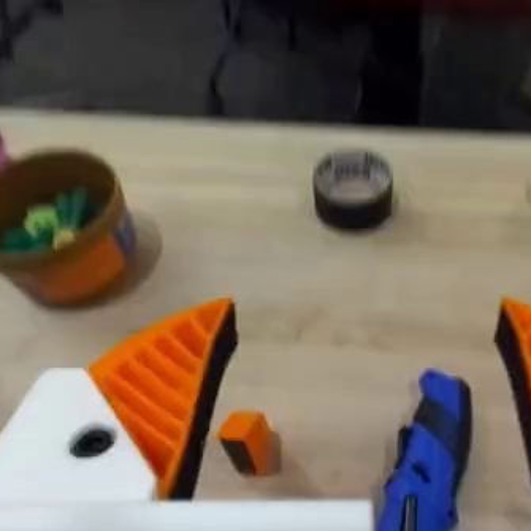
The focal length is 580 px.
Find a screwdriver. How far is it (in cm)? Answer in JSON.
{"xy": [425, 462], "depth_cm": 43.4}
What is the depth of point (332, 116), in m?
1.921
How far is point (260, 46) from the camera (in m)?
2.173
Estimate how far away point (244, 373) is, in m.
0.523
